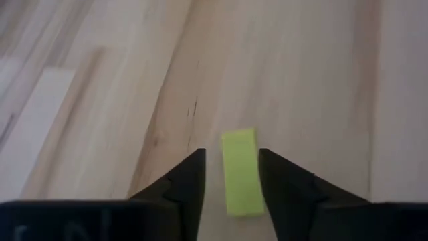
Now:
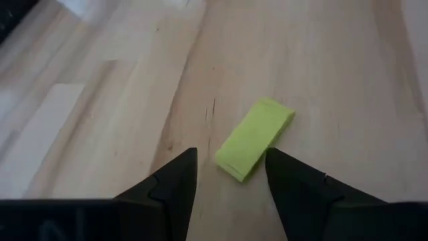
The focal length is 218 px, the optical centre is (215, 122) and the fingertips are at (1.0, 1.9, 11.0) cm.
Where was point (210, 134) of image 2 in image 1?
[191, 133]
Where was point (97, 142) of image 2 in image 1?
[90, 134]
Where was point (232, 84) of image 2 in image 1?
[212, 85]
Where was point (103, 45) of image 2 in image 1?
[92, 27]
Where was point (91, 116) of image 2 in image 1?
[83, 107]
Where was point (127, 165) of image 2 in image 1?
[118, 157]
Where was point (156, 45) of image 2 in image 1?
[144, 34]
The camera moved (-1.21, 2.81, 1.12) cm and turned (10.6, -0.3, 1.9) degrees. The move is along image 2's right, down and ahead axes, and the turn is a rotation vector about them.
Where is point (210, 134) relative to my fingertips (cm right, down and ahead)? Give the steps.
Same point in image 1: (191, 133)
Lens distortion: small
With the camera's turn undone = (191, 133) rotated by (-10.6, 0.3, -1.9) degrees = (193, 175)
Parallax in y = 175 - 134 = 41 px
Pixels from centre = 175 - 122 = 53 px
Depth = (focal length * move down - pixels from centre * move ahead) / parallax = (218 * 2.81 - 53 * 1.12) / 41 = (612.58 - 59.36) / 41 = 553.22 / 41 = 13.5 cm
Right of the camera = (x - centre x) * depth / focal length = (210 - 215) * 13.5 / 218 = -0.3 cm
Down from the camera = (y - centre y) * depth / focal length = (134 - 122) * 13.5 / 218 = 0.7 cm
Offset = (right, down, depth) - fingertips = (-0.3, 0.7, 13.5) - (1.0, 1.9, 11.0) = (-1.3, -1.2, 2.5) cm
Between the fingers? no
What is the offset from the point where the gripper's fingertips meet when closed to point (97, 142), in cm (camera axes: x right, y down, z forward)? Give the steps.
Same point in image 1: (90, 134)
Lens distortion: small
With the camera's turn undone = (90, 134) rotated by (-10.6, 0.3, -1.9) degrees = (89, 180)
Parallax in y = 180 - 142 = 38 px
Pixels from centre = 180 - 122 = 58 px
Depth = (focal length * move down - pixels from centre * move ahead) / parallax = (218 * 2.81 - 58 * 1.12) / 38 = (612.58 - 64.96) / 38 = 547.62 / 38 = 14.4 cm
Right of the camera = (x - centre x) * depth / focal length = (97 - 215) * 14.4 / 218 = -7.8 cm
Down from the camera = (y - centre y) * depth / focal length = (142 - 122) * 14.4 / 218 = 1.3 cm
Offset = (right, down, depth) - fingertips = (-7.8, 1.3, 14.4) - (1.0, 1.9, 11.0) = (-8.8, -0.6, 3.4) cm
Between the fingers? no
